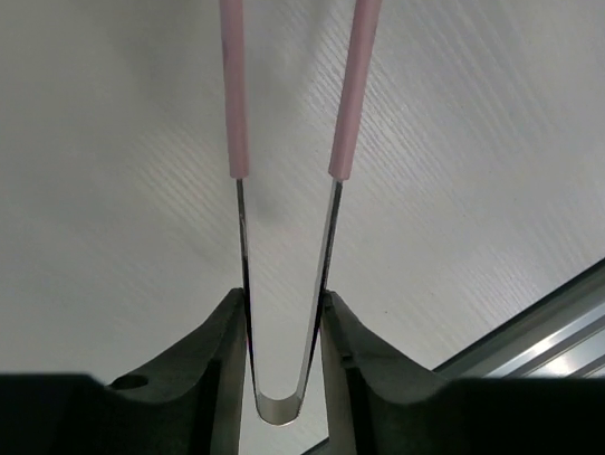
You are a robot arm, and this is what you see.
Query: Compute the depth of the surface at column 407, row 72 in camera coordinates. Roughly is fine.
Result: Close to 19 centimeters.
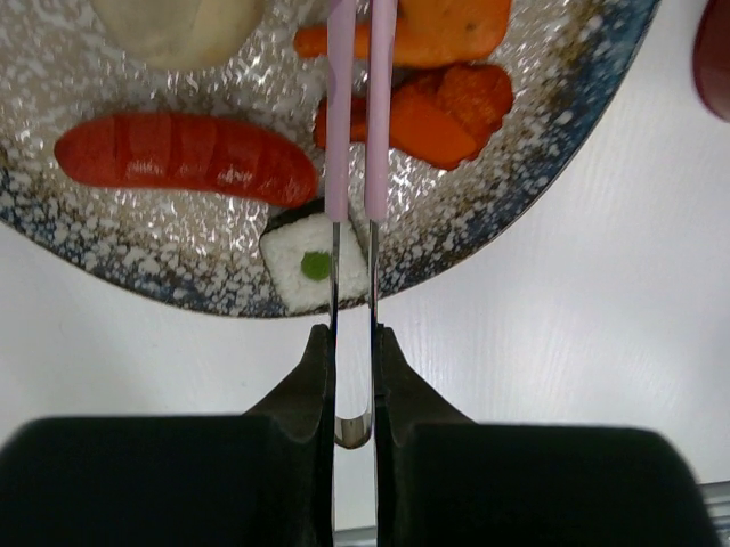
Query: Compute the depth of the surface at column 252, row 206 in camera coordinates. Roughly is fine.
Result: Close to 20 centimeters.
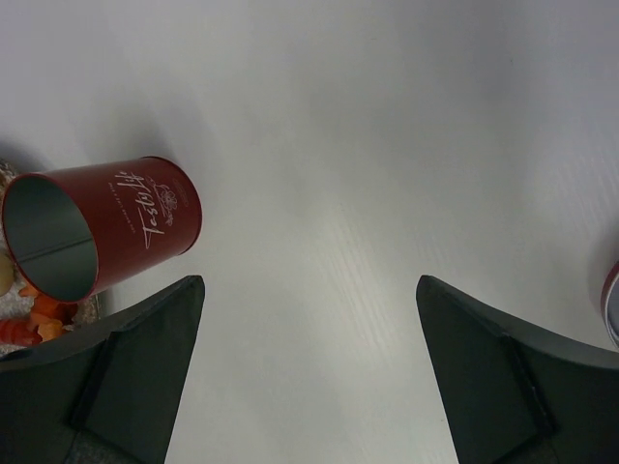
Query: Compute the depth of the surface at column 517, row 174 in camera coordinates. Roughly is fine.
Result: Close to 22 centimeters.
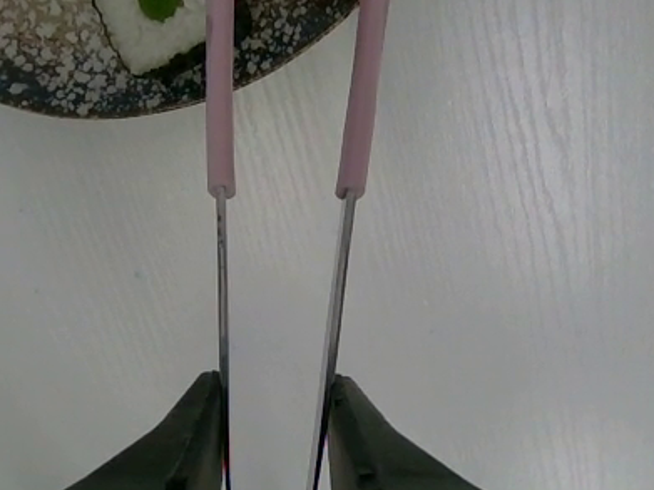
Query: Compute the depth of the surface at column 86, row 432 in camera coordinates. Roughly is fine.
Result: Close to 32 centimeters.
